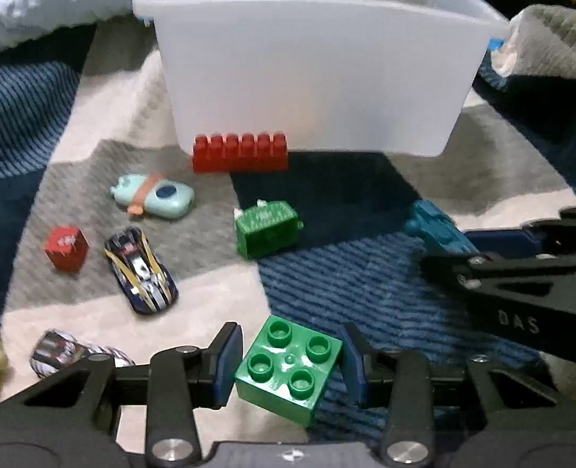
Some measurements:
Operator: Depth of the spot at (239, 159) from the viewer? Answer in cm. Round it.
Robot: 30
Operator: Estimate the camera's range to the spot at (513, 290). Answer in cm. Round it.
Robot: 13
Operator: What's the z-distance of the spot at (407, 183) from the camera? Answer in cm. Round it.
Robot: 30
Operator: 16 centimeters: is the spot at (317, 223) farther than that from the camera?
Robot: yes
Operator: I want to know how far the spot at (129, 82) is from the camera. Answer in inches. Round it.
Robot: 15
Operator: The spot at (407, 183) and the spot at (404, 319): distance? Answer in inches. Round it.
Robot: 5
